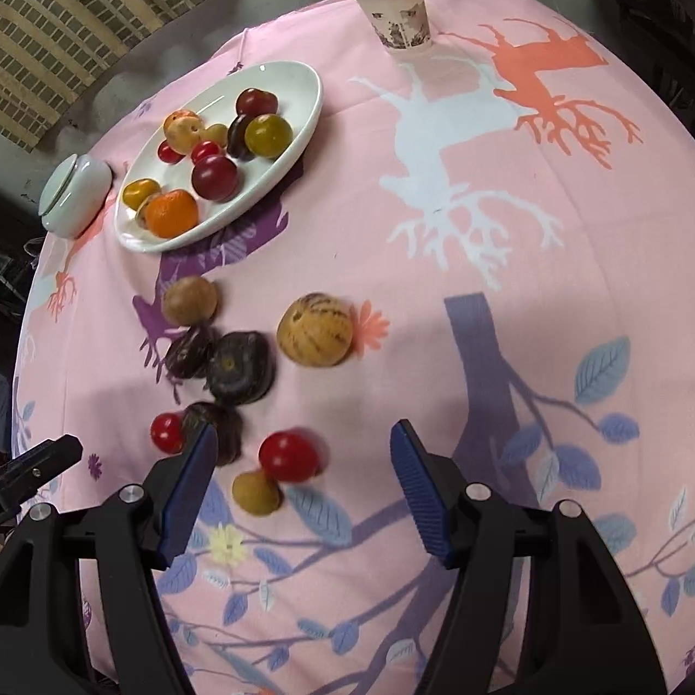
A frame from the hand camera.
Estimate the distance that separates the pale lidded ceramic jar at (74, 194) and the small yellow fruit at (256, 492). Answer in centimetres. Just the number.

46.5

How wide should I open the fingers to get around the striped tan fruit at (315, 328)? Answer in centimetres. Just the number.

4.1

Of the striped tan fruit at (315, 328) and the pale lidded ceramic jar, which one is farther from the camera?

pale lidded ceramic jar

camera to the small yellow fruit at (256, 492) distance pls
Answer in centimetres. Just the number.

17.5

